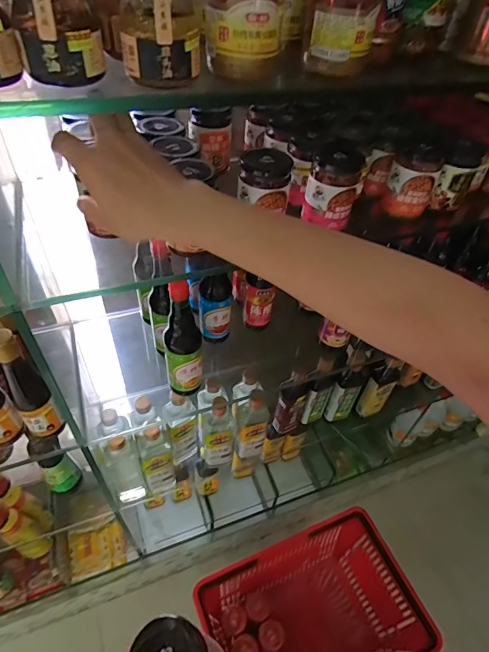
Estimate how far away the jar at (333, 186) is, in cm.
52.5
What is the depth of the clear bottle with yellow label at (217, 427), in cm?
86.5
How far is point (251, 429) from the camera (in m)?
0.85
